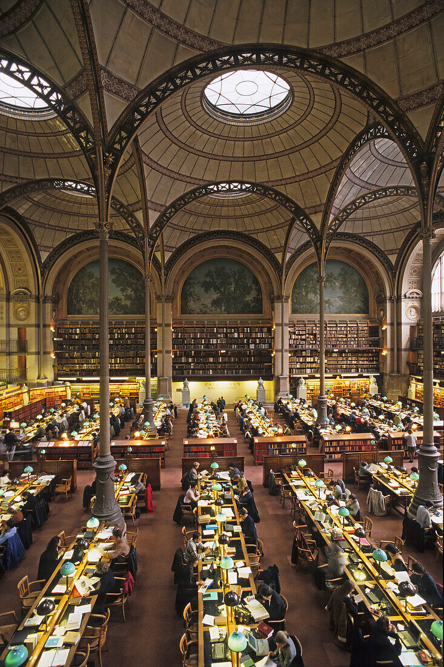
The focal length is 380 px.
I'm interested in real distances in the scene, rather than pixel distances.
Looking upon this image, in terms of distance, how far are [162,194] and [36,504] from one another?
1428cm

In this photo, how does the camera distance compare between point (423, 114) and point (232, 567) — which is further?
point (423, 114)

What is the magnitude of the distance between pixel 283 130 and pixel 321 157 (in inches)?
82.8

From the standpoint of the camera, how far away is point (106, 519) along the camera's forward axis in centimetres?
924

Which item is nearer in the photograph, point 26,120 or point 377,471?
point 377,471

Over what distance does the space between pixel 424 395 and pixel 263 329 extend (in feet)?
57.4

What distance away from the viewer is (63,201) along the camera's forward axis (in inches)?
890

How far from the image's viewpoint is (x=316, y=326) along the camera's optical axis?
1107 inches

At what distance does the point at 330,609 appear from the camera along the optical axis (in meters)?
6.56

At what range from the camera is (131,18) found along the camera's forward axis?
28.5 feet

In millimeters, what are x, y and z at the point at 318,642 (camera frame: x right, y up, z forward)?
(1608, -5119, 6297)

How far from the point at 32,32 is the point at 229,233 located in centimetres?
1825

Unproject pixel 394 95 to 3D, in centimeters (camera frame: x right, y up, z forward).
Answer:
(459, 633, 1010)

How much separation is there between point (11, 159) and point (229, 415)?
1797 centimetres

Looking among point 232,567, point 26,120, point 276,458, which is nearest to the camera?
point 232,567

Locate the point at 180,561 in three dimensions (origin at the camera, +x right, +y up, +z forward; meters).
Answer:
(-0.78, -4.28, 7.13)

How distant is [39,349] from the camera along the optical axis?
2536 cm

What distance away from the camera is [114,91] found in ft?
31.7

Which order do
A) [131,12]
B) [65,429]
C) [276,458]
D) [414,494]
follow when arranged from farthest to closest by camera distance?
[65,429] > [276,458] > [414,494] > [131,12]

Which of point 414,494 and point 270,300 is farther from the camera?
point 270,300

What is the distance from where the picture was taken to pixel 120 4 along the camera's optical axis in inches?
330

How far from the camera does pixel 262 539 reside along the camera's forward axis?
954cm

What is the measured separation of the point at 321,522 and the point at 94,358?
22033mm
